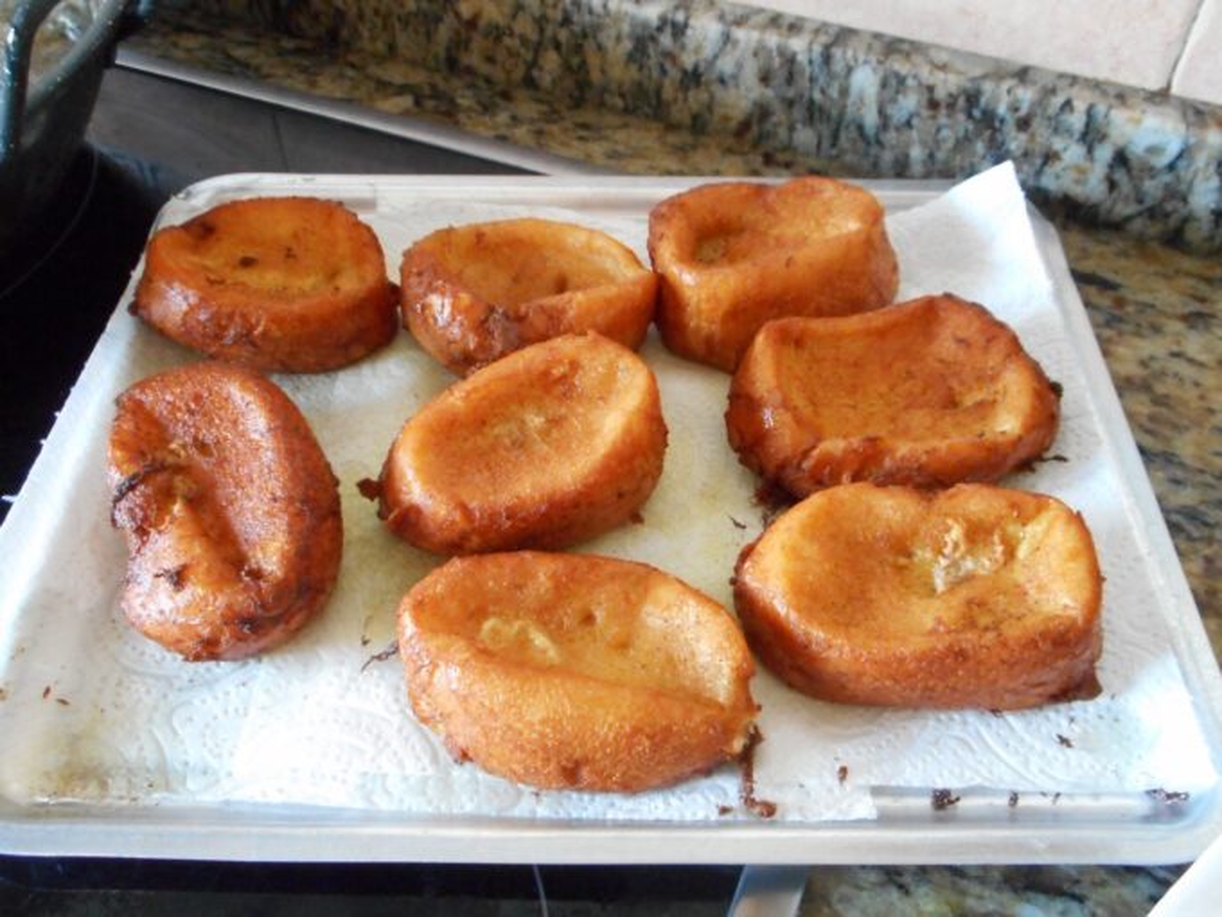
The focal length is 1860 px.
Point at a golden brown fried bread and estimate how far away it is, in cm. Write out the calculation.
Pixel: (926, 596)
Edges: (735, 588), (1098, 606)
Apparent size = √((1098 − 735)² + (606 − 588)²) = 363 px
Physical size ≈ 9.8 cm
Distance from the camera = focal length × physical size ÷ apparent size = 1860 × 9.8 ÷ 363 = 50.2 cm
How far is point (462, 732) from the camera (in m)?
0.477
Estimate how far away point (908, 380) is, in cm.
56.7
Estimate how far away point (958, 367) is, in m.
0.567
